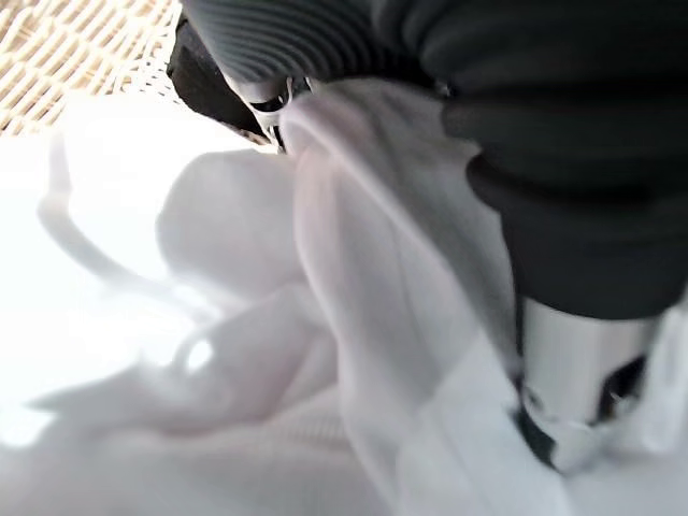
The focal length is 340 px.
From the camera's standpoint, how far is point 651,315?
0.060 m

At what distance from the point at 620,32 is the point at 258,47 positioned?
0.069m

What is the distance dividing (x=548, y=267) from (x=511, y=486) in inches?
2.43

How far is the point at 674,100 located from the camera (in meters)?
0.042

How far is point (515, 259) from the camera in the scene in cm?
6.9

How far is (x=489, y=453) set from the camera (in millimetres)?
87

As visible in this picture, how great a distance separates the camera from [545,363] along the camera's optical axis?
7.3 cm

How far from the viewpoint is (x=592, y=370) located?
6.8cm

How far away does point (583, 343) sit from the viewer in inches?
2.62

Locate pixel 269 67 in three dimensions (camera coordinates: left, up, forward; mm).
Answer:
(20, 52, 83)

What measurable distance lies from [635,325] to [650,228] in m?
0.021

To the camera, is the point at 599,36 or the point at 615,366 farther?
the point at 615,366

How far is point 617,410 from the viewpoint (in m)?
0.073

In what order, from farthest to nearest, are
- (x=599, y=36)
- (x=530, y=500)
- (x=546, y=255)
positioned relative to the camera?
(x=530, y=500), (x=546, y=255), (x=599, y=36)

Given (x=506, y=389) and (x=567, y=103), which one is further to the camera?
(x=506, y=389)

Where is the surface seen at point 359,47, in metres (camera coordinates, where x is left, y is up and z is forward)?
(-0.002, 0.052, 0.077)
